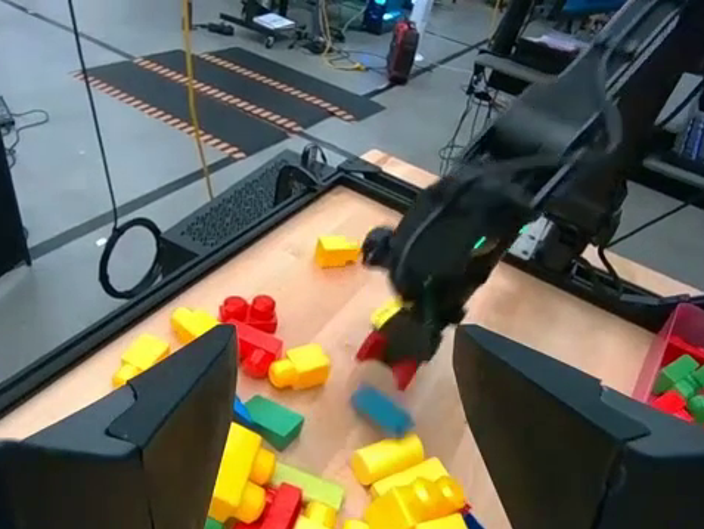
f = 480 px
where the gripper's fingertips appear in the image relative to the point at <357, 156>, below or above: below
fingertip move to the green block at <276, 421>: 3.4 centimetres left; 22.5 centimetres down; 27.0 centimetres forward
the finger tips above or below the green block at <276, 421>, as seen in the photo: above
